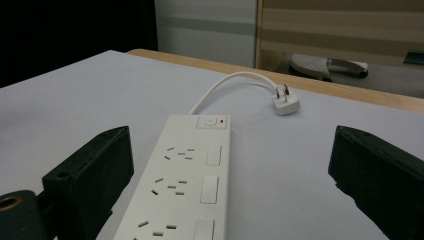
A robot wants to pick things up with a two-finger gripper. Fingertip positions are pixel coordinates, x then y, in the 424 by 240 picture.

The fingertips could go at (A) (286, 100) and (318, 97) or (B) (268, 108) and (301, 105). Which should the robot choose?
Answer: B

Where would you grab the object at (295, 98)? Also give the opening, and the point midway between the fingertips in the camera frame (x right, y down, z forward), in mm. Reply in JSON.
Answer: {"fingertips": [[263, 108], [302, 103]], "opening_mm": 62, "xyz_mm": [109, -21, 329]}

